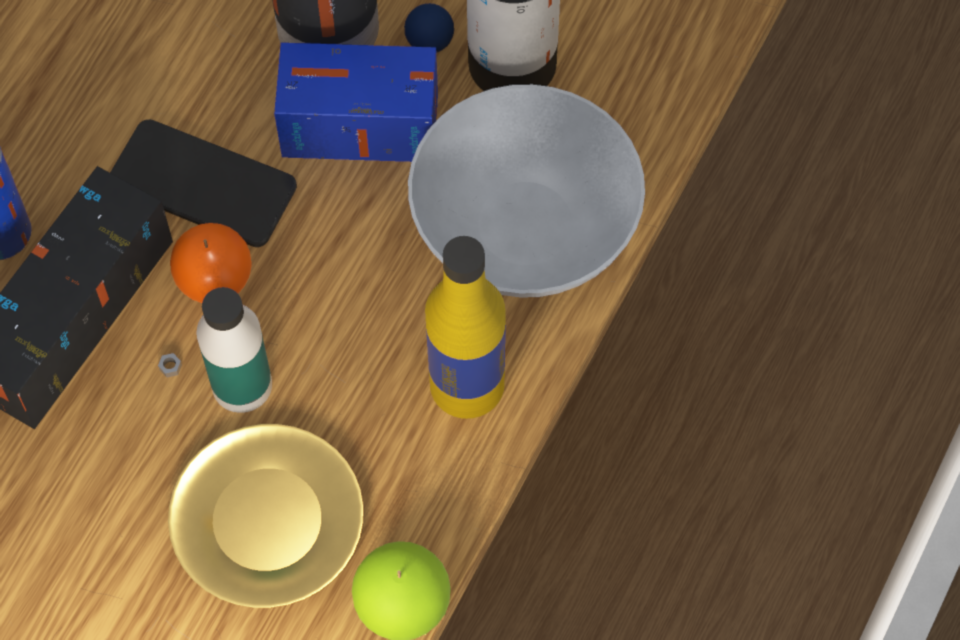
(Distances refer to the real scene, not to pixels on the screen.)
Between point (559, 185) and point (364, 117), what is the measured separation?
175 mm

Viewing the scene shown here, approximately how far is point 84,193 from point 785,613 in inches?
38.74

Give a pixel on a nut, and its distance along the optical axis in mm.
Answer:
(169, 359), 1813 mm

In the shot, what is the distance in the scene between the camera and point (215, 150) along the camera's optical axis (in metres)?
1.890

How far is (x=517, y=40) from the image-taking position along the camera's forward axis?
183.2 centimetres

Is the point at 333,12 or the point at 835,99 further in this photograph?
the point at 835,99

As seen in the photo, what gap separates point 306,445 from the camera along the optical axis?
1772 mm

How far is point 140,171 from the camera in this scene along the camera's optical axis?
188.2cm

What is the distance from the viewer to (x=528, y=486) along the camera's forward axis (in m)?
2.482

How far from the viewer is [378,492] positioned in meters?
1.769

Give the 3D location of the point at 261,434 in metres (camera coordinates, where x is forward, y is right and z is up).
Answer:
(1.775, -0.172, -0.090)

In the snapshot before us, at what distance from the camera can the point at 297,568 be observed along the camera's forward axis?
5.692ft

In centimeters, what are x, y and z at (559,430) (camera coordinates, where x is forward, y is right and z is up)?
(250.9, 8.8, -12.3)

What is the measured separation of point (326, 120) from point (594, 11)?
275mm

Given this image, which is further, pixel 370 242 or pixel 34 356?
pixel 370 242

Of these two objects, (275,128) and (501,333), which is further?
(275,128)

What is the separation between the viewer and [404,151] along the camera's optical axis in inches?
73.92

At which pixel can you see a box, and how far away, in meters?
(75,289), 1.764 meters

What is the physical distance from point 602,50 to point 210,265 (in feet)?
1.310
